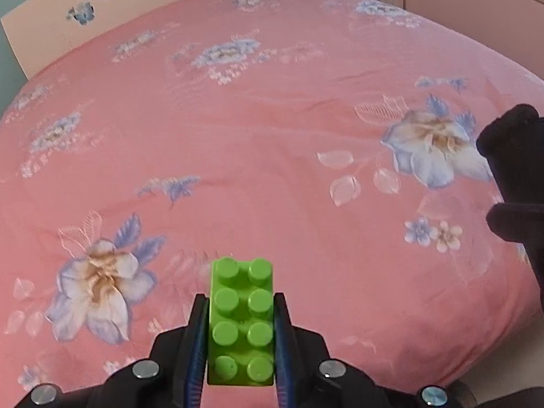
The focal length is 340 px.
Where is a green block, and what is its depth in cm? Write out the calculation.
Pixel: (240, 315)
Endpoints: (209, 321), (273, 322)
Apparent size = sqrt((273 - 209)^2 + (322 - 321)^2) = 64 px
True size: about 2.0 cm
Distance = focal length * true size / apparent size = 340 * 2.0 / 64 = 10.6 cm
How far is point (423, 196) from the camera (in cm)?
43.4
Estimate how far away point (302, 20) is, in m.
1.024
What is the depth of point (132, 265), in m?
0.498
